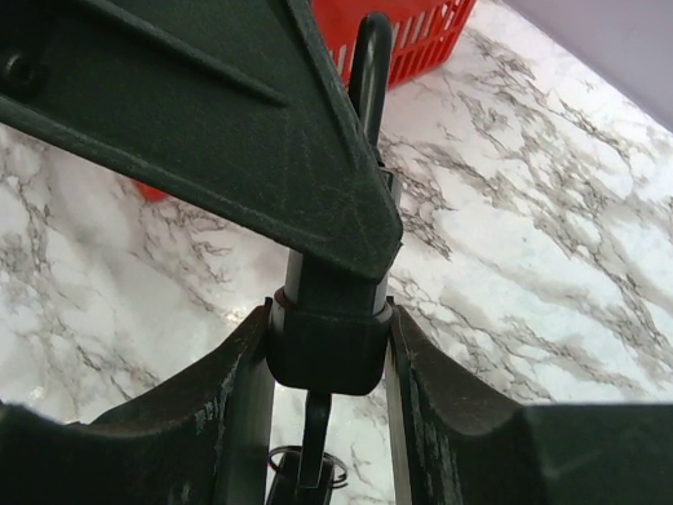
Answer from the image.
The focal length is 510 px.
### For this image, determine the depth of the point at column 52, row 97. [centimetres] Answer in a sentence.
It's 9.1 centimeters away.

### For this image, determine the depth of the point at column 574, row 44. [centimetres] Answer in a sentence.
It's 62.4 centimeters away.

### For this image, determine the depth of the point at column 646, row 332. [centimetres] Answer in a sentence.
It's 45.6 centimeters away.

### For this image, determine the depth of the point at column 318, row 404. [centimetres] Answer in a sentence.
It's 12.9 centimeters away.

### For this image, determine the depth of the point at column 447, row 280. [centimetres] Answer in a sentence.
It's 47.1 centimeters away.

### For this image, determine the depth of the point at column 597, row 342. [centimetres] Answer in a sentence.
It's 44.9 centimeters away.

### How far are the point at column 574, row 44 and the point at column 204, row 110 from each other, in centimetres? Tell me briefly.
About 66.5 centimeters apart.

